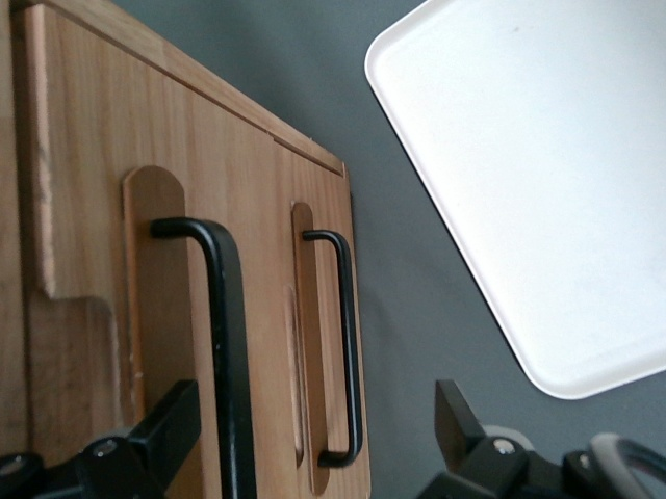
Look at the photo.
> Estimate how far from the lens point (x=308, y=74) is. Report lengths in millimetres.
roughly 433mm
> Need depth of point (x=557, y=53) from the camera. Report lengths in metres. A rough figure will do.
roughly 0.35m
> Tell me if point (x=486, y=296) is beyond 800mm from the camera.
no
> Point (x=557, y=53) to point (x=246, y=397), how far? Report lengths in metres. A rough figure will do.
roughly 0.38m
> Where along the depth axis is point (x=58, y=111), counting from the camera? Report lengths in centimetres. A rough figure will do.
roughly 12cm
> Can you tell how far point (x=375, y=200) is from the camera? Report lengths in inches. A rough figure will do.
roughly 16in
